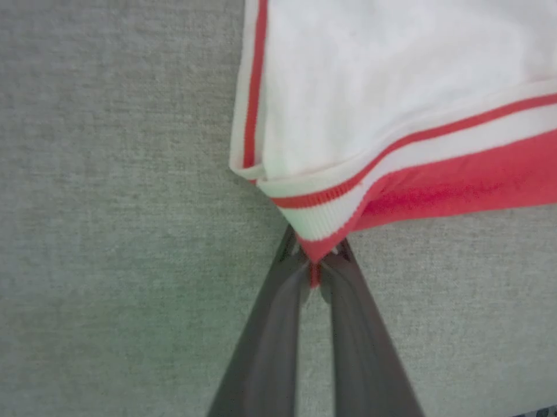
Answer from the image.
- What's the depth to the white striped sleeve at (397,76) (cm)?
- 8.0 cm.
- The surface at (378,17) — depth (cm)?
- 7.8 cm.
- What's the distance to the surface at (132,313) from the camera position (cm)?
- 10.4 cm.
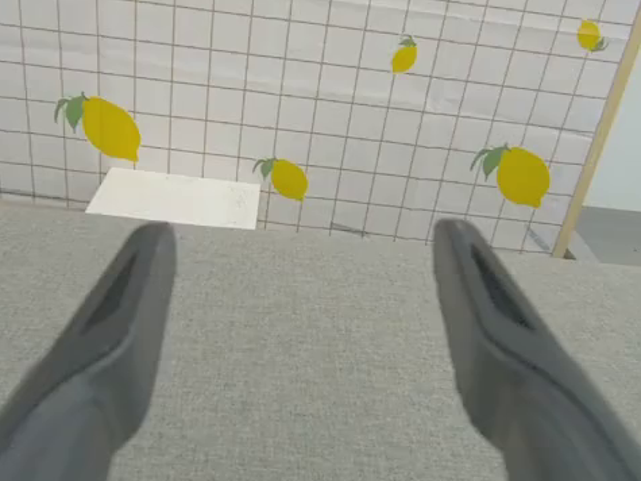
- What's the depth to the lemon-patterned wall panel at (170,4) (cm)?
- 80.3 cm.
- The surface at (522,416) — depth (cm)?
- 7.9 cm.
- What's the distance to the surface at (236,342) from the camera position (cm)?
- 33.0 cm.
